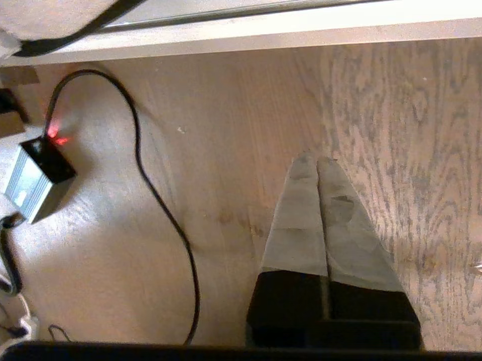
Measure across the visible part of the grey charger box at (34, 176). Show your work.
True size ~ 12.9 cm
Edges: (17, 155), (58, 203)
Size in pixels = sqrt((58 - 17)**2 + (203 - 155)**2) = 63 px
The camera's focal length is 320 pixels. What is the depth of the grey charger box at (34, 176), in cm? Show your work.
Distance = focal length * true size / size in pixels = 320 * 12.9 / 63 = 65.5 cm
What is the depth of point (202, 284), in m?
0.61
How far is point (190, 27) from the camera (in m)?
0.32
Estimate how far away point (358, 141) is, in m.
0.36
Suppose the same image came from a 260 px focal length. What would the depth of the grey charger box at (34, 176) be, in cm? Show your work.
Distance = focal length * true size / size in pixels = 260 * 12.9 / 63 = 53.2 cm
